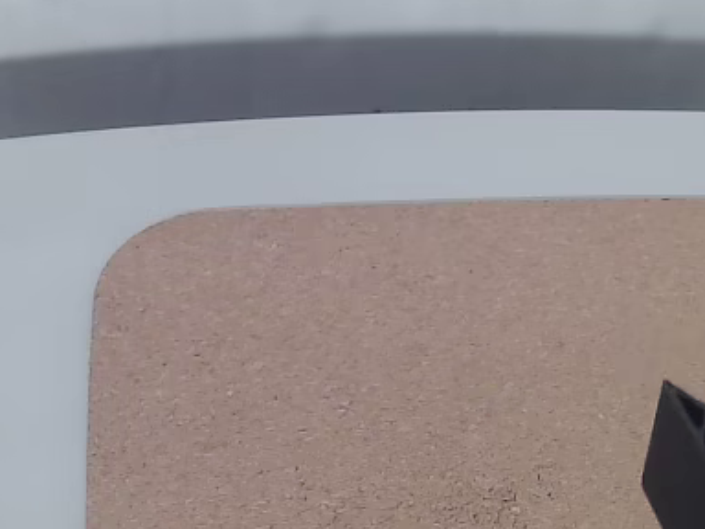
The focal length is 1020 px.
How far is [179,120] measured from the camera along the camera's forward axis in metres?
0.77

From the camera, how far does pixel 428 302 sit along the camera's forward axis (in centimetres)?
35.2

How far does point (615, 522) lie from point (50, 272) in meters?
0.21

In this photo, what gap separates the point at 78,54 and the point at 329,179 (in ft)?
1.28

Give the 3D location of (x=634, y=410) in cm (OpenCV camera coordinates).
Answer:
(9.7, 4.9, 33.3)

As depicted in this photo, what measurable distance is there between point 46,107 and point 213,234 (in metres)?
0.44

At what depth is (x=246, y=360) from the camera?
336 mm

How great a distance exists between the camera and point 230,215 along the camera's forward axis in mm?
368

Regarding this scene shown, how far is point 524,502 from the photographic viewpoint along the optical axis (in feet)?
1.02

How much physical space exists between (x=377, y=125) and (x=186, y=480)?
0.16 metres

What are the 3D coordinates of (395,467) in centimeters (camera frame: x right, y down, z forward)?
(1.4, 6.4, 31.7)

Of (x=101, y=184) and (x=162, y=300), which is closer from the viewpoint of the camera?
(x=162, y=300)

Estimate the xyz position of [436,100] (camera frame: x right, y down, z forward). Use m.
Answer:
(0.065, -0.128, 0.776)

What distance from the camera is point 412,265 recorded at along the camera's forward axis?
360 mm

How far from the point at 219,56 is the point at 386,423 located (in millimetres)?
455

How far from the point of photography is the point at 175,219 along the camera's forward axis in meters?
0.37

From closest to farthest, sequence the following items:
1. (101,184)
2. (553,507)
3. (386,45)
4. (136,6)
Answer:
(553,507) → (101,184) → (136,6) → (386,45)

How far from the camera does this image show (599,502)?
1.027 feet

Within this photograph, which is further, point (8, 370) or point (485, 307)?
point (485, 307)

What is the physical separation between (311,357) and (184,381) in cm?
4.3

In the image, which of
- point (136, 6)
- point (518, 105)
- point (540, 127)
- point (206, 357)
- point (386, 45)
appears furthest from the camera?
point (518, 105)

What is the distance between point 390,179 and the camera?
382 millimetres
